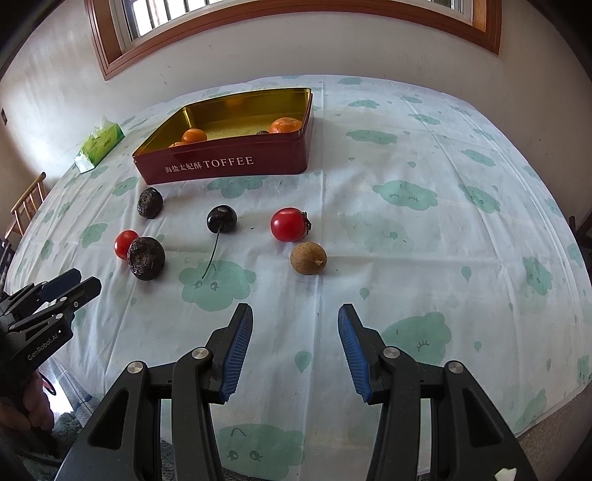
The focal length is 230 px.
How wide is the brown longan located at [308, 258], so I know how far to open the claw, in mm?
Maybe 27 millimetres.

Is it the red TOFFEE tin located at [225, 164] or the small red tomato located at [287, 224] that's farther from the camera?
The red TOFFEE tin.

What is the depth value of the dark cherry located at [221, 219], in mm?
That's 189 millimetres.

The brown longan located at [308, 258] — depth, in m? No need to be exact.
0.16 metres, roughly.

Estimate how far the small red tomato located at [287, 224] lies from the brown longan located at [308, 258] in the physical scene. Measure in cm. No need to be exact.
approx 3 centimetres

